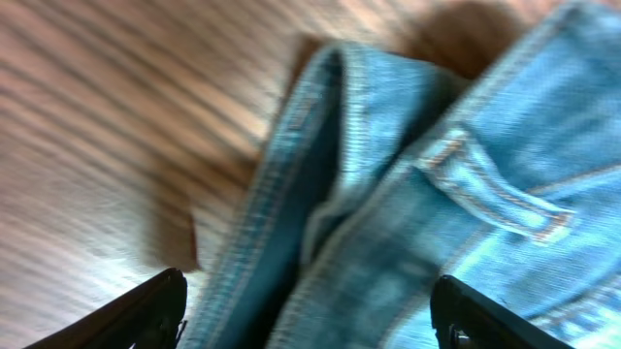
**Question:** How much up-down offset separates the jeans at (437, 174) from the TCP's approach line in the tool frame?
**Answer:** up: 3.0 centimeters

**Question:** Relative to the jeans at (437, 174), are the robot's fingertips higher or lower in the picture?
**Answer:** lower

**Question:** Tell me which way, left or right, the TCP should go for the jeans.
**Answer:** right

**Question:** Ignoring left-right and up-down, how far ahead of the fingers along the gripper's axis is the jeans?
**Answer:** 1.7 centimeters

